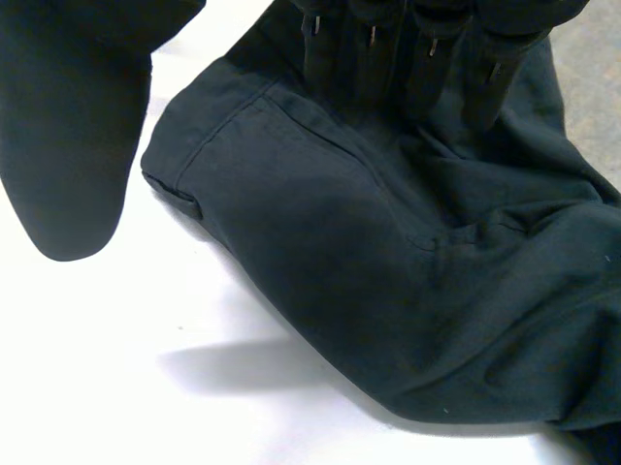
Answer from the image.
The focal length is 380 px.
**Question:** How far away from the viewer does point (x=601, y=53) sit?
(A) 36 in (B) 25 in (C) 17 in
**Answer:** (B) 25 in

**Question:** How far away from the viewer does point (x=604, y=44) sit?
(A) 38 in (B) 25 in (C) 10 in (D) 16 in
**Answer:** (B) 25 in

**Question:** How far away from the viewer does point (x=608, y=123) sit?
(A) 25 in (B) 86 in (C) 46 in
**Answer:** (A) 25 in

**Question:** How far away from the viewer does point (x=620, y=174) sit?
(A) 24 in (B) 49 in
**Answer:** (A) 24 in

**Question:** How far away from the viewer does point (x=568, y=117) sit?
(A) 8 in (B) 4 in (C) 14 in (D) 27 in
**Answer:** (D) 27 in

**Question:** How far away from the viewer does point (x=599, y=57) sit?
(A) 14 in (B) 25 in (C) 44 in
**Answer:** (B) 25 in

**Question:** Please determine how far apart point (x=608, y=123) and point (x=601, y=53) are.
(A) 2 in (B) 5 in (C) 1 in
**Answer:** (B) 5 in

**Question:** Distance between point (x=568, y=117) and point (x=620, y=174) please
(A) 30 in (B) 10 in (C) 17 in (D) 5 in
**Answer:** (D) 5 in

